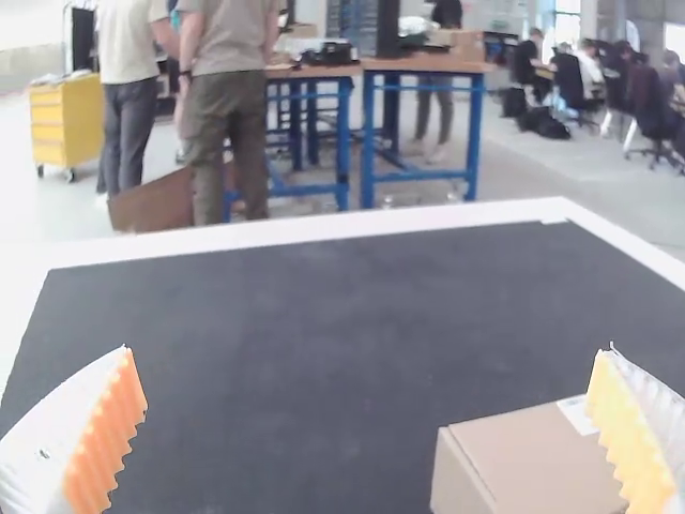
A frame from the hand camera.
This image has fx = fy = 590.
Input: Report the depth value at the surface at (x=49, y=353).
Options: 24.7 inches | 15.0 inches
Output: 24.7 inches
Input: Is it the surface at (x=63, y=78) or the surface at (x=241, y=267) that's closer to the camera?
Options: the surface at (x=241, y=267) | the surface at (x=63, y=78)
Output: the surface at (x=241, y=267)
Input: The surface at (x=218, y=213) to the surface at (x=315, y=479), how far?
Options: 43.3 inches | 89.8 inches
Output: 89.8 inches
